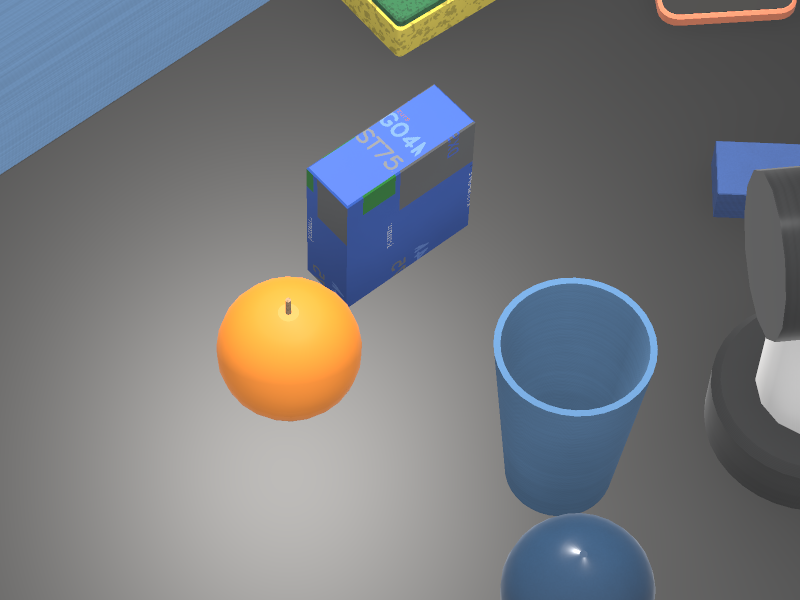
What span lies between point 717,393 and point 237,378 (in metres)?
0.216

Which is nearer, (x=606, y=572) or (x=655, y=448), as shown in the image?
(x=606, y=572)

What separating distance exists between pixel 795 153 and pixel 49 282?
0.365 m

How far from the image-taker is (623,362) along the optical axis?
119.4 cm

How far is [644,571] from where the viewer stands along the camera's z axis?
115.6 centimetres

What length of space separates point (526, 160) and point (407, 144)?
4.57 inches

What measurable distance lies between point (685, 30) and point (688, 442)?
243mm

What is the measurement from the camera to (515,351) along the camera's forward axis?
3.906 ft

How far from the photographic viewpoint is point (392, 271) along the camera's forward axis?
4.248ft

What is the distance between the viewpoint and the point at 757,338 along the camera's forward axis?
1244mm

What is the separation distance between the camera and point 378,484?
1.237 meters

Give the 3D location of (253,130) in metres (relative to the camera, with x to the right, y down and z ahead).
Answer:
(-0.072, -0.084, 1.346)

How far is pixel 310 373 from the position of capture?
1211 millimetres

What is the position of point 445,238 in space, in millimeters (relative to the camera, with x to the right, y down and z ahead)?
(22, -30, 1310)

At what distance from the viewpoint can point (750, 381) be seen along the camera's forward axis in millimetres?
1231

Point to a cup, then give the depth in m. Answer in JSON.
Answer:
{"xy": [570, 369], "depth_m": 1.220}

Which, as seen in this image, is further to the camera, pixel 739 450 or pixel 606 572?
pixel 739 450

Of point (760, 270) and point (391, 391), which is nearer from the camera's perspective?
point (760, 270)
